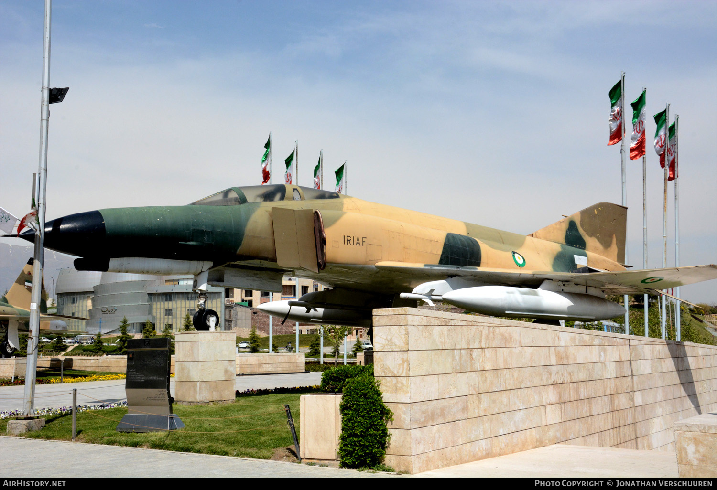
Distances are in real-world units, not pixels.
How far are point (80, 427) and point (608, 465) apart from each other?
9.72 meters

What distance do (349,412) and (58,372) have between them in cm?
2765

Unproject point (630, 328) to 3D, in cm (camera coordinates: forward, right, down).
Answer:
(4031, 1838, 563)

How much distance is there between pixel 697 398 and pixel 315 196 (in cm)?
1626

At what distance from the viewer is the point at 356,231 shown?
1328 cm

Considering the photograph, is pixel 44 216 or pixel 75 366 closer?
pixel 44 216

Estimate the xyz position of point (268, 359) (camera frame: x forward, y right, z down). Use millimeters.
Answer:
(29016, -4378, 5562)

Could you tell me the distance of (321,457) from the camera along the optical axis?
29.0 ft

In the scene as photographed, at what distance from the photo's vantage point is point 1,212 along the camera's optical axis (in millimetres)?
12070

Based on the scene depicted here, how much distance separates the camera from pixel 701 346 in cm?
2153

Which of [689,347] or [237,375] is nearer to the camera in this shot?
[689,347]

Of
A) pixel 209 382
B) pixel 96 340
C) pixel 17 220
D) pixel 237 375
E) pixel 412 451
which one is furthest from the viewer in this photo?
pixel 96 340

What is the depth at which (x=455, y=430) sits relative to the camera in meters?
9.27

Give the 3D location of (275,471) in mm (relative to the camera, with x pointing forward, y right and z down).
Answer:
(8102, -1132, 3070)

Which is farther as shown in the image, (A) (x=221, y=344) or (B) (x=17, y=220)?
(A) (x=221, y=344)

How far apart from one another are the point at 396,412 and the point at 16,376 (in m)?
24.0

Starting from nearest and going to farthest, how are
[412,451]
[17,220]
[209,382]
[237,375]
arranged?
1. [412,451]
2. [17,220]
3. [209,382]
4. [237,375]

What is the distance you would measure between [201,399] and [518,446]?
7.60 metres

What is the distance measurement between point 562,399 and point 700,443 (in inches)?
239

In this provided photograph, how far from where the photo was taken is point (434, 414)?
884 cm

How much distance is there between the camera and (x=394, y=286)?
50.7 ft

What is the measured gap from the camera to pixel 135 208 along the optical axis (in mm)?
11453

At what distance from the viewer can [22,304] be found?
32812 mm
